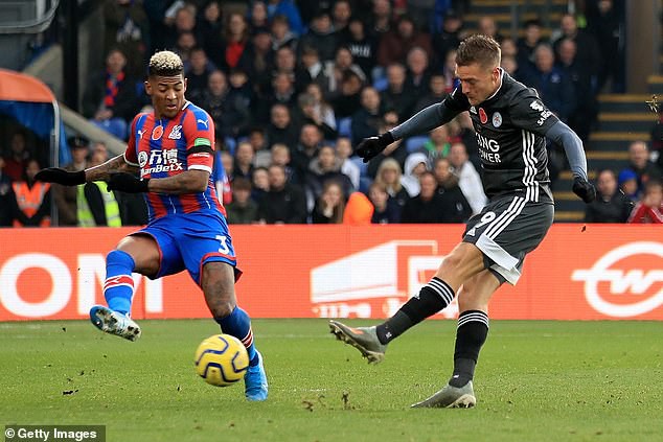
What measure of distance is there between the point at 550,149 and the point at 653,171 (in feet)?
11.4

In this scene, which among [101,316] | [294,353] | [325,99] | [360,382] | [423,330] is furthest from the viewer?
[325,99]

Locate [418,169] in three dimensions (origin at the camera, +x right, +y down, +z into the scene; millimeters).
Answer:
(1107, -649, 36500)

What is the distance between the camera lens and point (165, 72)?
16766mm

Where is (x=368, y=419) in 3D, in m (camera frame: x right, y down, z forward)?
(0.20, 1.06, 15.30)

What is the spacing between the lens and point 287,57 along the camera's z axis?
133 ft

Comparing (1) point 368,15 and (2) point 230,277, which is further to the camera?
(1) point 368,15

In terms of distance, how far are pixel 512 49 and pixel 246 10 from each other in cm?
645

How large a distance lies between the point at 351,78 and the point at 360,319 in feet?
24.8

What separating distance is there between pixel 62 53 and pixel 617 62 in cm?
838

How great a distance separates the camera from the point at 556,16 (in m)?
44.9

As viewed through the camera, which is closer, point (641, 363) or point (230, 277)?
point (230, 277)

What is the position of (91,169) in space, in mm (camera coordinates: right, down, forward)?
(-1483, -317, 17797)

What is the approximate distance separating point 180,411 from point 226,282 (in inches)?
34.3

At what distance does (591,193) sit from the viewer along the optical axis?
1506 centimetres

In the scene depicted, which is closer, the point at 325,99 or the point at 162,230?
the point at 162,230

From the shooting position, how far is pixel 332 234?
33.2 meters

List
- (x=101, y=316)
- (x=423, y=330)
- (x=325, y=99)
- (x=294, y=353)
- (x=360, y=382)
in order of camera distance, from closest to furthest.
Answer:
(x=101, y=316), (x=360, y=382), (x=294, y=353), (x=423, y=330), (x=325, y=99)

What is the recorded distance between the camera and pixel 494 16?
153ft

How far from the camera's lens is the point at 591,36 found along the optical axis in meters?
40.9

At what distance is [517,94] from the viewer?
16469mm

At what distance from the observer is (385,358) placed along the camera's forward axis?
24078mm

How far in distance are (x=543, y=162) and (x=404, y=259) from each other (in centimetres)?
1602
